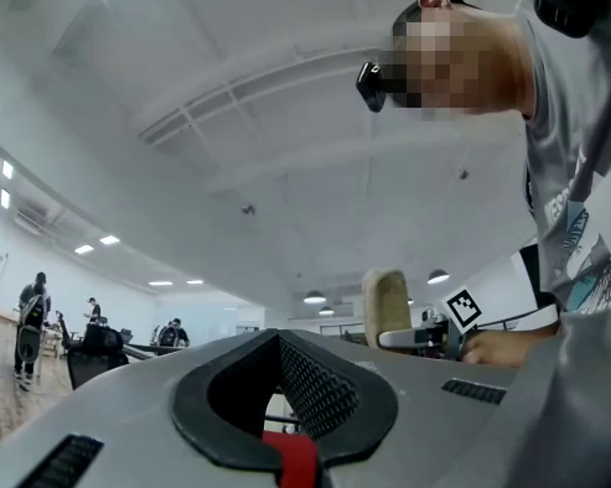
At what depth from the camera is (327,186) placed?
361.3 cm

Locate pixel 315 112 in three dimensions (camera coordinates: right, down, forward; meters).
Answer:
(0.185, -1.789, 2.244)

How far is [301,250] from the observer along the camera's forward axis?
581.4 centimetres

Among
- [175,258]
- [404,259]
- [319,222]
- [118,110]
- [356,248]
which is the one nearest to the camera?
[118,110]

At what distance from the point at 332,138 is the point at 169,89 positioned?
233.4cm

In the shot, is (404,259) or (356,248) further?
(404,259)

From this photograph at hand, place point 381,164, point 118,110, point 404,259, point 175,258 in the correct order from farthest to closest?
point 404,259, point 381,164, point 175,258, point 118,110

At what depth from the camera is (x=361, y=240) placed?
218.60 inches

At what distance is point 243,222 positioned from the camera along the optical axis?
171.49 inches

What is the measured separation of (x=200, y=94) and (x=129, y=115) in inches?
44.50

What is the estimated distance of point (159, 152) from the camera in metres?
2.197

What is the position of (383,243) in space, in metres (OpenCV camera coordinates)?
(2.418, -0.013, 5.717)

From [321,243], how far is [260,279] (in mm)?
2137

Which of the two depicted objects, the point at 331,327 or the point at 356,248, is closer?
the point at 356,248

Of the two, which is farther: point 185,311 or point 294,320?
point 294,320

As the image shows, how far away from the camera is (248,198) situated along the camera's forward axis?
3.651 m

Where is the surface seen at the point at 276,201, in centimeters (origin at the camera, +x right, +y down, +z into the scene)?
(-58.6, -90.4, 383.4)

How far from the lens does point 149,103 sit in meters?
1.492

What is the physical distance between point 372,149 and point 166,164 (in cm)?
334.0

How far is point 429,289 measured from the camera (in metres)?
7.759

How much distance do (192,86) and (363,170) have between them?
2983 mm

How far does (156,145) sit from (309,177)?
262.9cm

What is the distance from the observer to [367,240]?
557.0 centimetres
